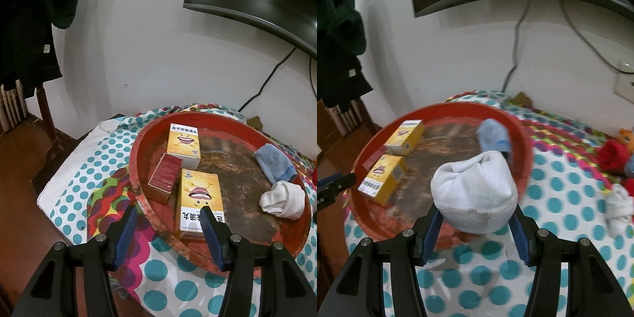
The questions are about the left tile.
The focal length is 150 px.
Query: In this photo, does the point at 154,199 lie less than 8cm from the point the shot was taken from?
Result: No.
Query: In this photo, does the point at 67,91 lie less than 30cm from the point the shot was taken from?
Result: No.
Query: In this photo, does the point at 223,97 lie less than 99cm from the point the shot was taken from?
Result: Yes.
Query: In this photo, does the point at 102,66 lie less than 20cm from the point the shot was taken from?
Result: No.
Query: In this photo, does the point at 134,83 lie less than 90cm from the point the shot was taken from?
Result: Yes.
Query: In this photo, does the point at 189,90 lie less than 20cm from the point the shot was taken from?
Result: No.
